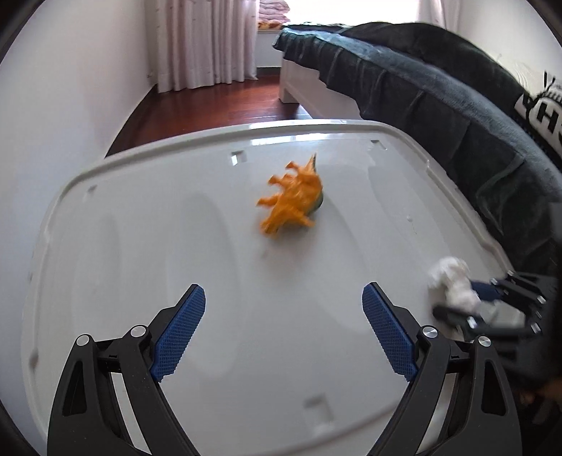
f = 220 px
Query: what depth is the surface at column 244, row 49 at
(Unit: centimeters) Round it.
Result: I'd estimate 130 cm.
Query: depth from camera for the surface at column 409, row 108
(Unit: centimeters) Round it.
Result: I'd say 34 cm.
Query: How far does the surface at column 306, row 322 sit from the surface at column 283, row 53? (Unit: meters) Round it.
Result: Roughly 1.16 m.
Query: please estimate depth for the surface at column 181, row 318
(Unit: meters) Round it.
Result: That's 0.08 m.
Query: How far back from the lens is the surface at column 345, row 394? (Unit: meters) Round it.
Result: I'd say 0.12 m.
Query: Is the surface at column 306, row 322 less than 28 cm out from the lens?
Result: yes
